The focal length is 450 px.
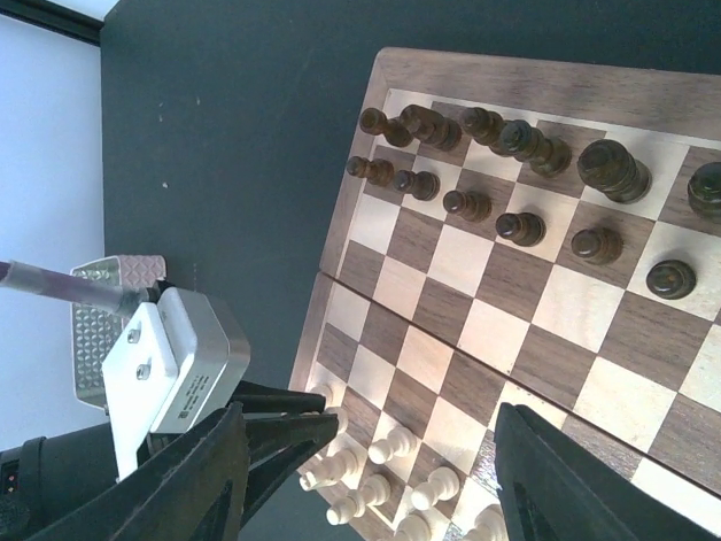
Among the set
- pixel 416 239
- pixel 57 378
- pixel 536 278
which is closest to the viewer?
pixel 536 278

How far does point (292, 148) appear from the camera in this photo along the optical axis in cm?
35.9

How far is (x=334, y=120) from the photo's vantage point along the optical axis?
0.33 meters

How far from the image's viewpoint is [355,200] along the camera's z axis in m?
0.28

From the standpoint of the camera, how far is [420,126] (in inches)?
8.20

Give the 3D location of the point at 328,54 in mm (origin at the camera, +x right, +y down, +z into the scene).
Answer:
(-23, -159, 330)

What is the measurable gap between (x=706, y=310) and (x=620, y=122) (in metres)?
0.08

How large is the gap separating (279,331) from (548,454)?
1.042ft

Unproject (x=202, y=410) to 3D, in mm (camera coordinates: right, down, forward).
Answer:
(-58, 51, 163)

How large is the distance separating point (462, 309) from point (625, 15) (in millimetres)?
154

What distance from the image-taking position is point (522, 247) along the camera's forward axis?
0.21m

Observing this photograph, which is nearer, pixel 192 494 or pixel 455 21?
pixel 192 494

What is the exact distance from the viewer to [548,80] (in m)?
0.20

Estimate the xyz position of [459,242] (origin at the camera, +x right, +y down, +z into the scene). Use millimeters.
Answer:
(51, -14, 232)

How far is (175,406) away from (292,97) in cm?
27.7

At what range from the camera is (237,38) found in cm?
41.1

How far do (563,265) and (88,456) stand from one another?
0.704ft

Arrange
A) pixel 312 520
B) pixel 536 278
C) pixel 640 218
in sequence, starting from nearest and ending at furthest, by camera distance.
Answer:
pixel 640 218, pixel 536 278, pixel 312 520

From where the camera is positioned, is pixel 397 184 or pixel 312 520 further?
pixel 312 520

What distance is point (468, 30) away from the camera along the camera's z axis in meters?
0.25

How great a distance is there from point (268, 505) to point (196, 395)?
10.92 inches

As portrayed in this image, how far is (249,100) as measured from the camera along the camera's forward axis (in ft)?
1.31

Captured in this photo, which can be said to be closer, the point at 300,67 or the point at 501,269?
the point at 501,269
